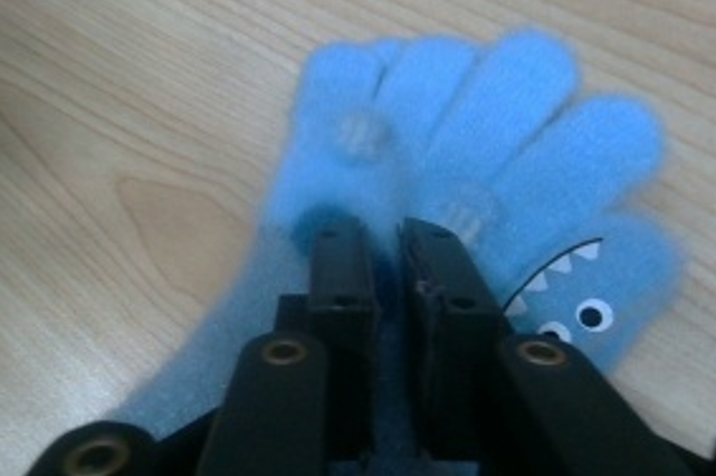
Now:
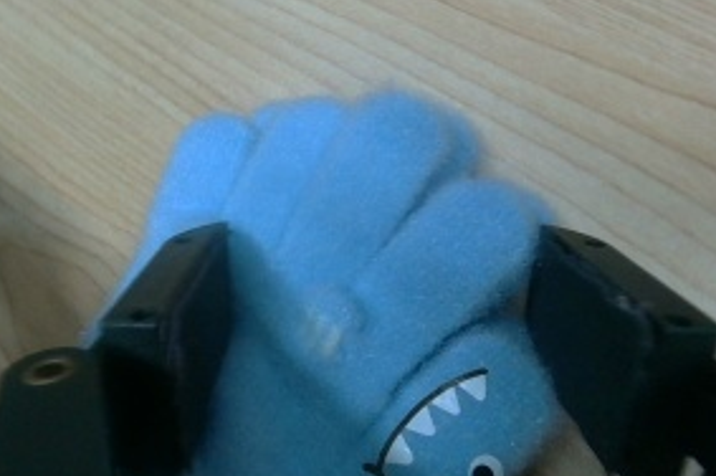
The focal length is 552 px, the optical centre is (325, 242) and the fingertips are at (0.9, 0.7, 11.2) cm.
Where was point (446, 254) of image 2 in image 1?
[578, 161]
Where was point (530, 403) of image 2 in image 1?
[646, 258]
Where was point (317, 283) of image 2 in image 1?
[461, 182]
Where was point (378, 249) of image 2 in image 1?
[515, 155]
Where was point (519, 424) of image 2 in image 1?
[633, 276]
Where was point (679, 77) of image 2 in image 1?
out of view
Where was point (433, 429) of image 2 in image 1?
[546, 285]
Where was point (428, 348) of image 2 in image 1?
[557, 238]
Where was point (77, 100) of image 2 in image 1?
[174, 48]
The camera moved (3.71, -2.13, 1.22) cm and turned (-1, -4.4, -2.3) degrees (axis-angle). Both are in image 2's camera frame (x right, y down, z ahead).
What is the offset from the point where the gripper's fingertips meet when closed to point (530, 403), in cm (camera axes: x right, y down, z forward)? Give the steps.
Match in image 1: (646, 258)
Lens distortion: small
With the camera's turn undone = (646, 258) rotated by (1, 4.4, 2.3) degrees = (705, 263)
Disparity in x = 705 − 530 = 175 px
Pixels from centre = 705 − 325 = 380 px
Depth = (focal length × move right − pixels from centre × move ahead) ÷ disparity = (552 × 3.71 − 380 × 1.22) ÷ 175 = (2047.92 − 463.6) ÷ 175 = 1584.32 ÷ 175 = 9.1 cm
Right of the camera = (x − centre x) × depth ÷ focal length = (530 − 325) × 9.1 ÷ 552 = 3.4 cm
Down from the camera = (y − centre y) × depth ÷ focal length = (403 − 242) × 9.1 ÷ 552 = 2.7 cm
From the fingertips = (right, down, depth) − fingertips = (3.4, 2.7, 9.1) − (0.9, 0.7, 11.2) = (2.5, 2.0, -2.1) cm
Between the fingers? maybe
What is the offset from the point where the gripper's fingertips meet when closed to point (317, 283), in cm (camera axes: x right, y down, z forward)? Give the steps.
Match in image 1: (461, 182)
Lens distortion: small
With the camera's turn undone = (461, 182) rotated by (1, 4.4, 2.3) degrees = (510, 177)
Disparity in x = 510 − 317 = 193 px
Pixels from centre = 510 − 325 = 185 px
Depth = (focal length × move right − pixels from centre × move ahead) ÷ disparity = (552 × 3.71 − 185 × 1.22) ÷ 193 = (2047.92 − 225.7) ÷ 193 = 1822.22 ÷ 193 = 9.4 cm
Right of the camera = (x − centre x) × depth ÷ focal length = (317 − 325) × 9.4 ÷ 552 = -0.1 cm
Down from the camera = (y − centre y) × depth ÷ focal length = (283 − 242) × 9.4 ÷ 552 = 0.7 cm
From the fingertips = (right, down, depth) − fingertips = (-0.1, 0.7, 9.4) − (0.9, 0.7, 11.2) = (-1.0, 0.0, -1.8) cm
Between the fingers? yes
